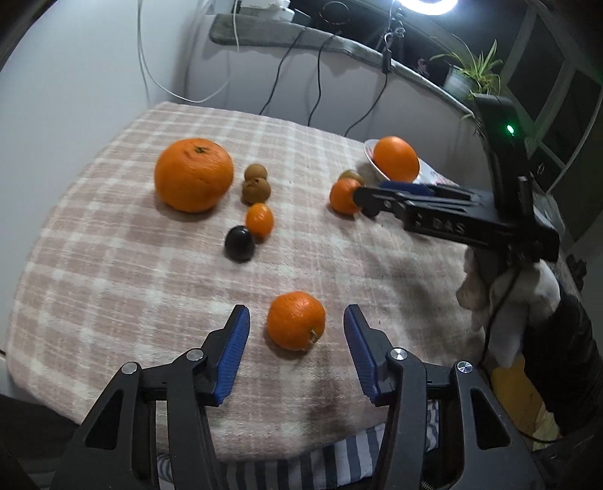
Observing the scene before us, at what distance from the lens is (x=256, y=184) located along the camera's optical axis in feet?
0.68

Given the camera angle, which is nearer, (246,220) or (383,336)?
(383,336)

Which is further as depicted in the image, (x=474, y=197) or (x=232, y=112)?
(x=232, y=112)

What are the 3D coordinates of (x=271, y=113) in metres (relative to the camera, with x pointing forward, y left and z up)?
(0.515, 0.066, 0.349)

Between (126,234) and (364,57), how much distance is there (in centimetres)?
57.4

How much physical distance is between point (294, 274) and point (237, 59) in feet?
1.71

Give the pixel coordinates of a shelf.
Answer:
[301,36]

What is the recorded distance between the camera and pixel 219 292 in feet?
0.50

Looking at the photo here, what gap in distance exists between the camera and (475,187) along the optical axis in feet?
2.25

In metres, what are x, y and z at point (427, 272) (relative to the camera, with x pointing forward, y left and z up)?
(0.231, -0.147, -0.024)

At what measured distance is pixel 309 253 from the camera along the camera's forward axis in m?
0.20

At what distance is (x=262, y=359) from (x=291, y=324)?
1.36 inches

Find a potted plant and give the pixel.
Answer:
(470, 75)

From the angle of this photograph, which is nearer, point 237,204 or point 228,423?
point 228,423

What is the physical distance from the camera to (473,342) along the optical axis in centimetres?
18.8

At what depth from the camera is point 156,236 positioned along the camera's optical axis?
0.536ft

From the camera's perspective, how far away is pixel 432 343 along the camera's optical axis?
175 millimetres

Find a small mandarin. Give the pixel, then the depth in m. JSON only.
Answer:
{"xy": [296, 320], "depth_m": 0.125}

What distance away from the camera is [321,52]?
38.3 centimetres

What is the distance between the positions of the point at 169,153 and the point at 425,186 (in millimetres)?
236
